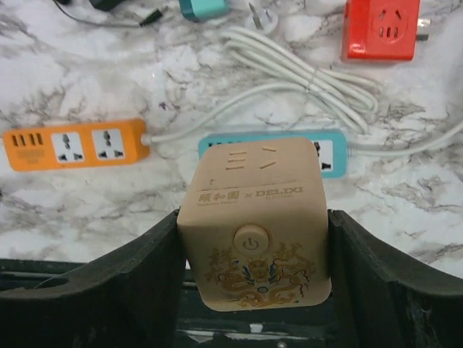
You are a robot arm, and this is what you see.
If this were one lens of a stereo pair, which would show the smaller disparity between left and right images: the beige cube socket or the red cube plug? Format: JSON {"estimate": "the red cube plug"}
To tow the red cube plug closer to the centre of the photo, which side of it should the rope be tied to, right or left? Format: JSON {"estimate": "left"}
Sweeping upward from the bottom border of the picture, would the beige cube socket be reached after the red cube plug? Format: JSON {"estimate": "no"}
One person says the red cube plug is left of the beige cube socket in the camera view; another says right. Which word did the correct person use: left or right? Format: JSON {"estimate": "right"}
Reading the picture as a north-up map, is the beige cube socket further south than the red cube plug? Format: JSON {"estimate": "yes"}
